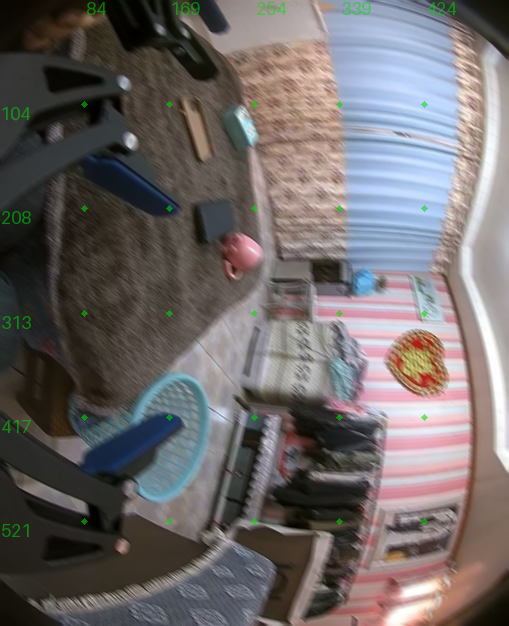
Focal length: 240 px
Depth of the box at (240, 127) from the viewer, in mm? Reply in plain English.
The estimated depth of the box at (240, 127) from the camera is 460 mm.

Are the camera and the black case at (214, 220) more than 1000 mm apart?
no

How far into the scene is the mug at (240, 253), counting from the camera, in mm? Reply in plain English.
The range from the camera to the mug at (240, 253) is 505 mm.

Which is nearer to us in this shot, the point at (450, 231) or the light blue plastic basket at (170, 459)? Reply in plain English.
Looking at the point at (450, 231) and the light blue plastic basket at (170, 459), what sits nearer the lens is the light blue plastic basket at (170, 459).

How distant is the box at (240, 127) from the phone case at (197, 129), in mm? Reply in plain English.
The segment joining the phone case at (197, 129) and the box at (240, 127) has a length of 154 mm.

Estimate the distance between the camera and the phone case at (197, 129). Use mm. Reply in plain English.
The phone case at (197, 129) is at a depth of 364 mm.

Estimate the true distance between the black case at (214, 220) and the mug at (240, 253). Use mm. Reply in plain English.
The 3D distance between the black case at (214, 220) and the mug at (240, 253) comes to 95 mm.

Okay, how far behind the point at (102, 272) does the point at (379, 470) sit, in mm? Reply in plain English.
From the viewpoint, the point at (379, 470) is farther than the point at (102, 272) by approximately 1322 mm.

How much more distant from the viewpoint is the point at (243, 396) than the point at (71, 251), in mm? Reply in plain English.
Measured from the camera, the point at (243, 396) sits behind the point at (71, 251) by 2006 mm.

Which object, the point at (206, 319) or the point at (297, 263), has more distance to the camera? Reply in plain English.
Of the point at (206, 319) and the point at (297, 263), the one sitting further away is the point at (297, 263).

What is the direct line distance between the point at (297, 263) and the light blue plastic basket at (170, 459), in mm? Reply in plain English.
As the crow flies, the point at (297, 263) to the light blue plastic basket at (170, 459) is 2928 mm.

